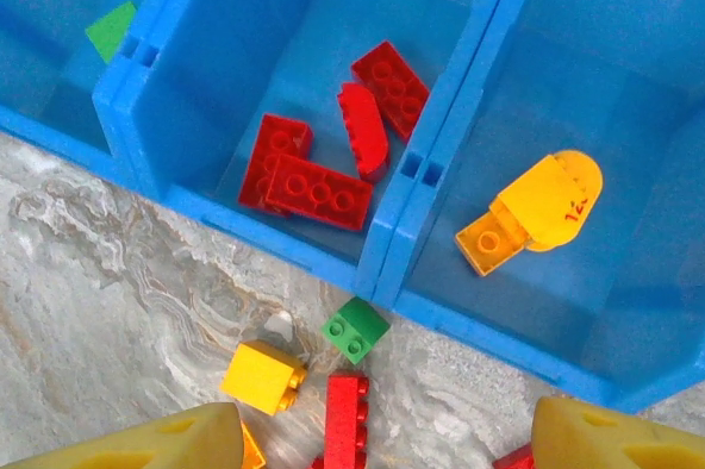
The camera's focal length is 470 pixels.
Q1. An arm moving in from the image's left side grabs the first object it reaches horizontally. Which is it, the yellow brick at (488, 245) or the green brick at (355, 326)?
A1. the green brick

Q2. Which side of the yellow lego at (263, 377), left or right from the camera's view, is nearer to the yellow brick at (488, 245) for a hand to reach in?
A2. right

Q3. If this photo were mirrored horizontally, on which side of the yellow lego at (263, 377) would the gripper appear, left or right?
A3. left

